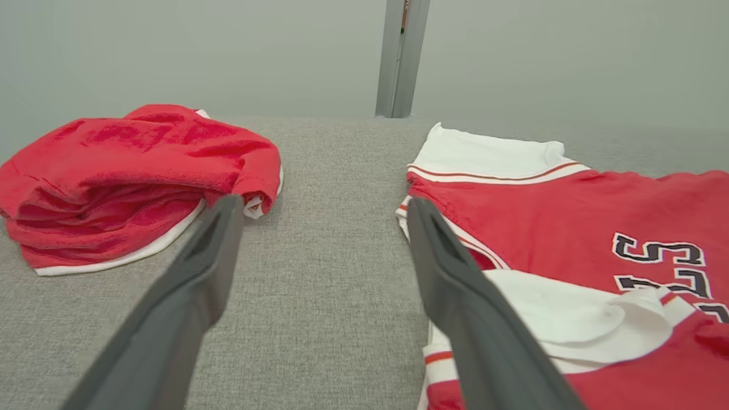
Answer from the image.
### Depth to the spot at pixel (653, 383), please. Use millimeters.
Looks like 209 mm.

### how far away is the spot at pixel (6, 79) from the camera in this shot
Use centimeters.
I'd say 63.7 cm.

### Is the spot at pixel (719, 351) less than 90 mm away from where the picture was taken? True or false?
False

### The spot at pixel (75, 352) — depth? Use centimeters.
Looks like 19.2 cm.

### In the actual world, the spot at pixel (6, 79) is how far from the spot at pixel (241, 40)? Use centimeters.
approx 45.4 cm

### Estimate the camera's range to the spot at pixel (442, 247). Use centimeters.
Roughly 9.2 cm.

